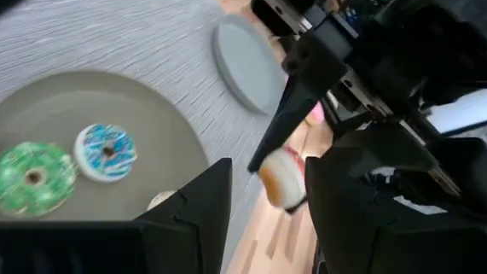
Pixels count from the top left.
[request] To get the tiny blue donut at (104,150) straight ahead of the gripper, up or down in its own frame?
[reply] You'd move down.
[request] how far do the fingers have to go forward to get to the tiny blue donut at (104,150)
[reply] That'd be 10.6 centimeters.
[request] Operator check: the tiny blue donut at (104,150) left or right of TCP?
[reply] I'm going with left.
